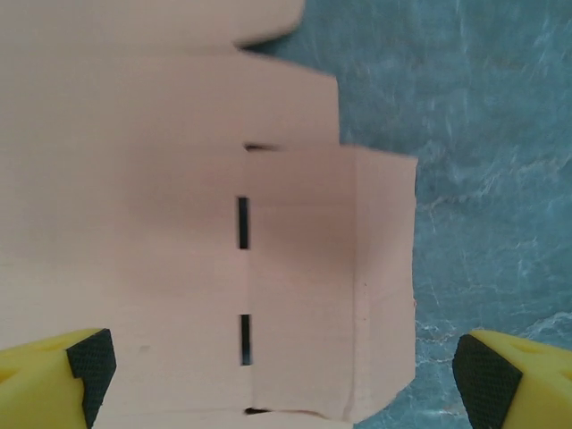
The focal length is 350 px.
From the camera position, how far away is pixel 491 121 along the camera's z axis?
0.531 ft

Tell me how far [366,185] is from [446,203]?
54 mm

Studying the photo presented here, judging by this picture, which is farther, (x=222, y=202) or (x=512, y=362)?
(x=222, y=202)

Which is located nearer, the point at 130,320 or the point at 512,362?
the point at 512,362

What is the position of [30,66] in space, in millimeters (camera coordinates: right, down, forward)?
(-109, -65, 151)

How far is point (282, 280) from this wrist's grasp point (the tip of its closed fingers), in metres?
0.041

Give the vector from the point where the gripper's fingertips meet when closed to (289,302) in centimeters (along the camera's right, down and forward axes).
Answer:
(0.2, -0.2, 3.9)

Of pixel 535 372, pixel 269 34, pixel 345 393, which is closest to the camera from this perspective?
pixel 535 372

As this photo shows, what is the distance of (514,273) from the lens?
16.1cm

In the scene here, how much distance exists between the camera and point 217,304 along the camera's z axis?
0.461ft

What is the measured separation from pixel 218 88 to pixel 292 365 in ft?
0.386

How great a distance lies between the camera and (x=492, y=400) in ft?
0.257

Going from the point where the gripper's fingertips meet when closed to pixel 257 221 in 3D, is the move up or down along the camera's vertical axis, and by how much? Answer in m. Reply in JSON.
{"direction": "up", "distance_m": 0.032}

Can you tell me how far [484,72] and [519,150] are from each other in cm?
4.0

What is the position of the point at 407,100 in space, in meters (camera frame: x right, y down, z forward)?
(0.057, -0.052, 0.160)

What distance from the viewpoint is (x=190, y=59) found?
0.152 m

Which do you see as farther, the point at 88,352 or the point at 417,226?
the point at 417,226

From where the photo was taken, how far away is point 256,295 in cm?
13.7

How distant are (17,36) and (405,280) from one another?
0.648 ft

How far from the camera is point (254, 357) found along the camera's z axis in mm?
138

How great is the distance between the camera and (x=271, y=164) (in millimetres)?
135

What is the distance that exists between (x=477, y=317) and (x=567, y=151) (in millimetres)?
89

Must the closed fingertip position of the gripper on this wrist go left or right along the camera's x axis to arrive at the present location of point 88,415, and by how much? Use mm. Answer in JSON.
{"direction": "left", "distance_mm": 47}

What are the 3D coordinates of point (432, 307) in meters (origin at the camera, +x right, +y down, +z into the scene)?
(0.068, 0.042, 0.158)

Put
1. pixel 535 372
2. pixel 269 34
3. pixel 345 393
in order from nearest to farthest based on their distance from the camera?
1. pixel 535 372
2. pixel 345 393
3. pixel 269 34

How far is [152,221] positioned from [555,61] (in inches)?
7.80

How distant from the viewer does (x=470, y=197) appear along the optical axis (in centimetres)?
16.0
